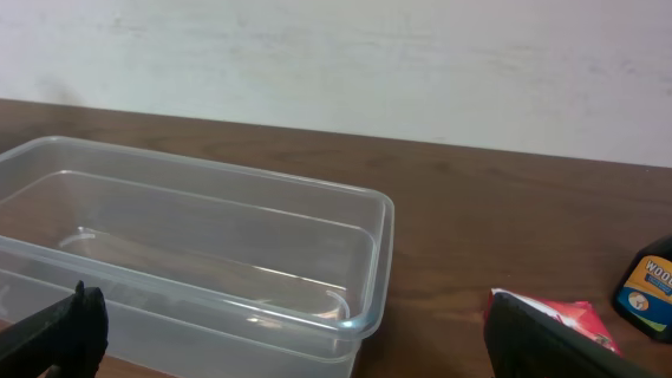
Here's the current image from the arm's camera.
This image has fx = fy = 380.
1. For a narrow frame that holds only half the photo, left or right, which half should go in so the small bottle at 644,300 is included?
right
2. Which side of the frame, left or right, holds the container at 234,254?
left
